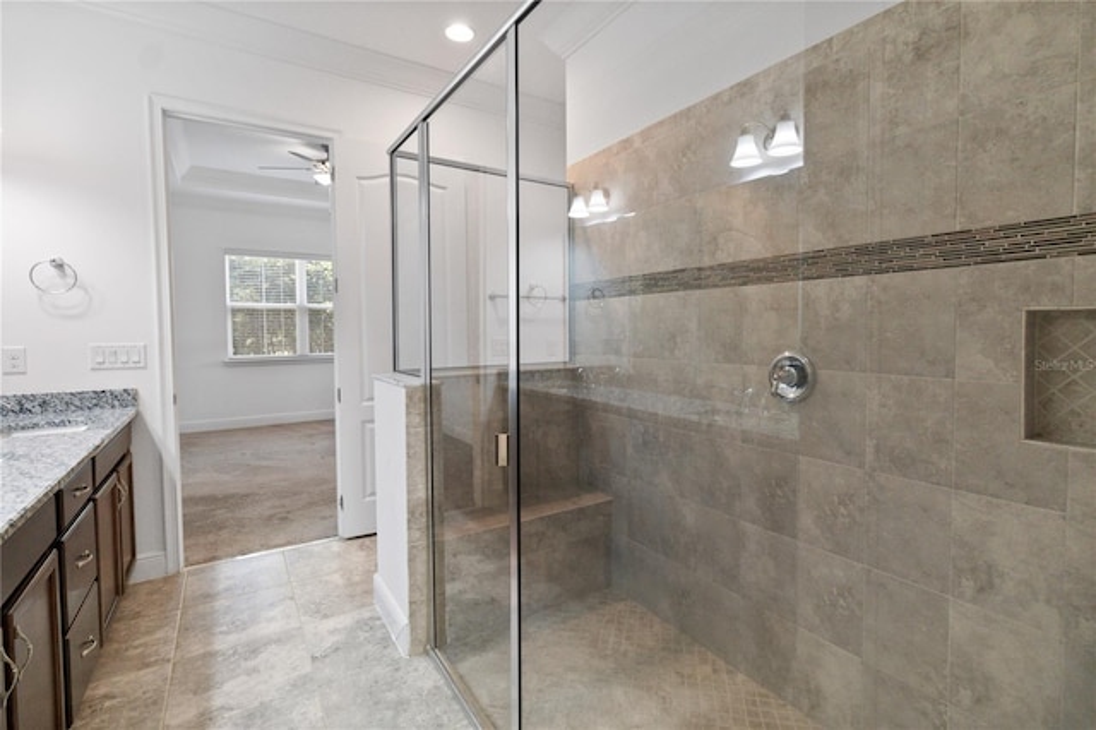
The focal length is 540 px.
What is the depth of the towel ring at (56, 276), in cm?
247.7
